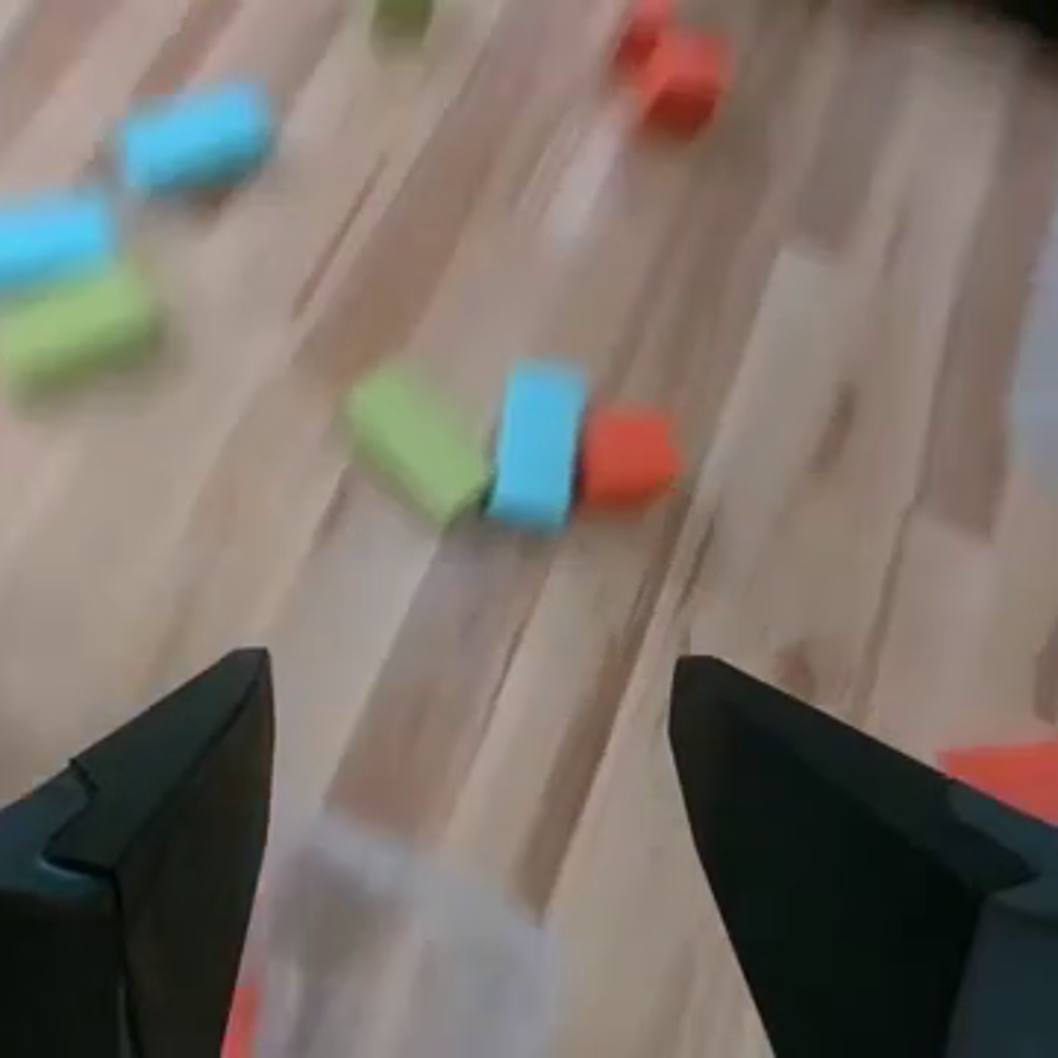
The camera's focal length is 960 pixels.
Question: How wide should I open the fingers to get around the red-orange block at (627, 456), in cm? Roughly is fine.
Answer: About 4 cm.

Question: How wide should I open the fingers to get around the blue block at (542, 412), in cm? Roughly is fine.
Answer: About 3 cm.

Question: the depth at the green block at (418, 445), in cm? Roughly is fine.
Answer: About 36 cm.

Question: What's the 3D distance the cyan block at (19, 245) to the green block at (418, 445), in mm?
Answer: About 167 mm.

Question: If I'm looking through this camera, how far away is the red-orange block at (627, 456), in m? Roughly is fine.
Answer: About 0.36 m.

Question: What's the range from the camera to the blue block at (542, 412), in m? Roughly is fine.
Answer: About 0.37 m.

